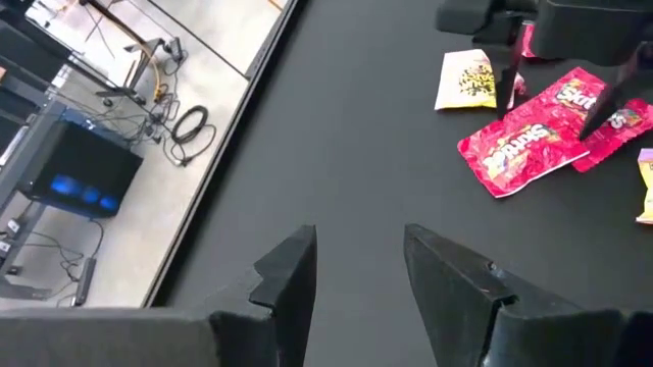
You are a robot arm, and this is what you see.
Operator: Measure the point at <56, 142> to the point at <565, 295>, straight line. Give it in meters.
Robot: Around 2.434 m
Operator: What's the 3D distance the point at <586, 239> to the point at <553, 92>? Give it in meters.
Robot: Around 0.139 m
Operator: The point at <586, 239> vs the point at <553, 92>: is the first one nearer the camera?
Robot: Yes
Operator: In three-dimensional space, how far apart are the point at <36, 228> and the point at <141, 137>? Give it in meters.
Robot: Around 1.128 m
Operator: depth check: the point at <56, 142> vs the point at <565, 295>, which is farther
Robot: The point at <56, 142>
